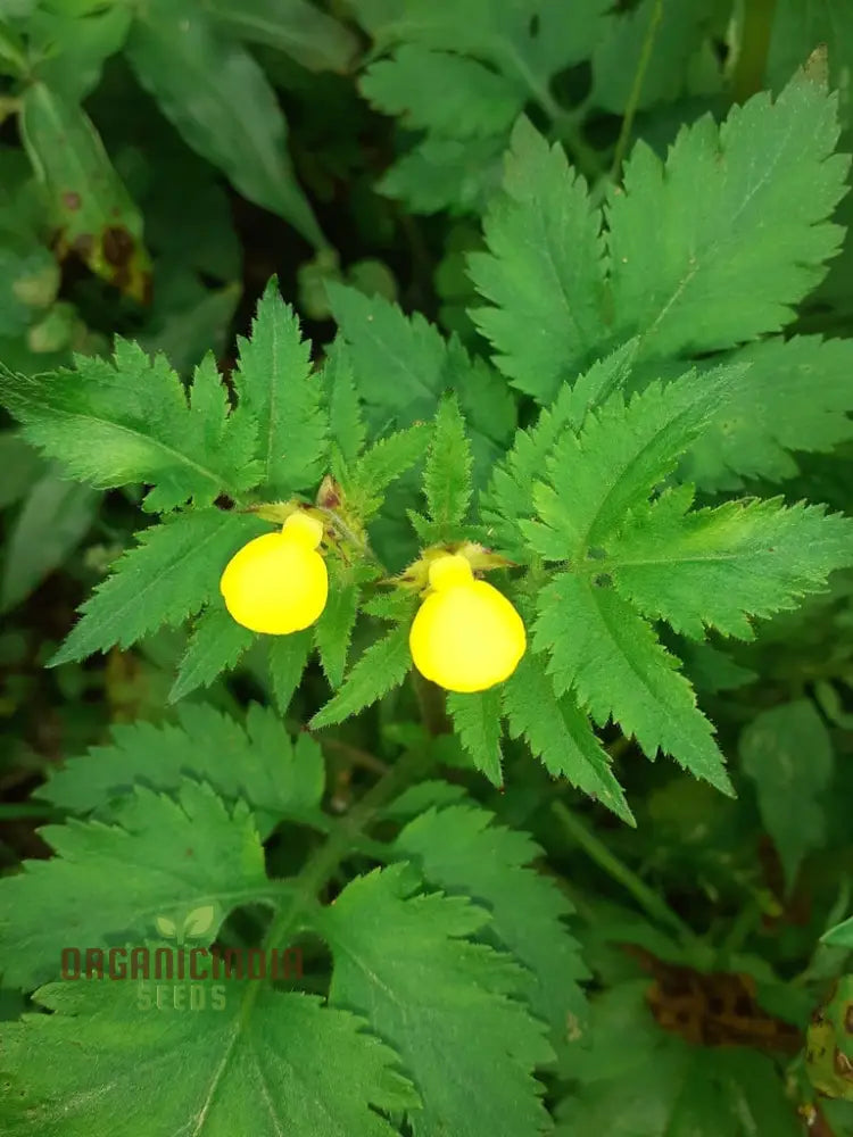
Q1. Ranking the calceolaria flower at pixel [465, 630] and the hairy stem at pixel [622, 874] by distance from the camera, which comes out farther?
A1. hairy stem

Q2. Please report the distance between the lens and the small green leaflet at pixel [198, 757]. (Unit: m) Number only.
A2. 0.224

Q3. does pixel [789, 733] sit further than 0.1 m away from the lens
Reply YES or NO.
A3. YES

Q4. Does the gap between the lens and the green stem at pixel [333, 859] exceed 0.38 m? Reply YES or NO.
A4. NO

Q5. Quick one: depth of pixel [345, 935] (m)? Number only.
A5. 0.207

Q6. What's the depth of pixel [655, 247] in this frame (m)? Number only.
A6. 0.199

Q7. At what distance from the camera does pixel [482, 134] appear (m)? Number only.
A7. 0.228

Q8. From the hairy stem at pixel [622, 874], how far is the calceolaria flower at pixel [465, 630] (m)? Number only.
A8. 0.090

